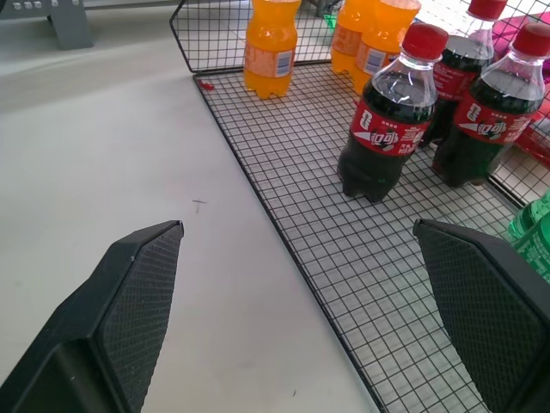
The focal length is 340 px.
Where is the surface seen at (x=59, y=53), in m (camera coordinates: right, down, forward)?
(-0.288, -0.206, 0.457)

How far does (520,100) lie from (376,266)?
7.34 inches

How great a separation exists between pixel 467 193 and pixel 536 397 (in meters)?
0.349

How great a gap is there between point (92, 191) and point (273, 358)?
0.703ft

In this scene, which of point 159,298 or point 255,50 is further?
point 255,50

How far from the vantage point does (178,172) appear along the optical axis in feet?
1.099

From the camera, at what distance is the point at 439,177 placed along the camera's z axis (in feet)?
1.235

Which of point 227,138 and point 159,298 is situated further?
point 227,138

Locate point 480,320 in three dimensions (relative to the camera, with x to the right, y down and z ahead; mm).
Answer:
(44, 24, 71)

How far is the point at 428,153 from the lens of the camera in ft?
1.311

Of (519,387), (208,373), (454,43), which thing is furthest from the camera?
(454,43)

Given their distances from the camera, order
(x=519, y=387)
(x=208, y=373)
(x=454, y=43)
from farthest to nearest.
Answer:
(x=454, y=43) → (x=208, y=373) → (x=519, y=387)

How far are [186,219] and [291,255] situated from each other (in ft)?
0.317

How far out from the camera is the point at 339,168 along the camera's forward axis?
338 mm

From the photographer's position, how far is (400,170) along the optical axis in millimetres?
314

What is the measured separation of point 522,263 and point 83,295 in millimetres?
85

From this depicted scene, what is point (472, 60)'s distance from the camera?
32.5cm

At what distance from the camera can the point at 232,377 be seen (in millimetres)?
221

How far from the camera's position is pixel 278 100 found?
443 mm

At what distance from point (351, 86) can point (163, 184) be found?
0.313 m

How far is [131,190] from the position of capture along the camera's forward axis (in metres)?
0.312

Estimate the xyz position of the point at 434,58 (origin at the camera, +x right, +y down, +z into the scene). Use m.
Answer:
(0.119, -0.107, 0.245)

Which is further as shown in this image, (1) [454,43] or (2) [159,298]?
(1) [454,43]
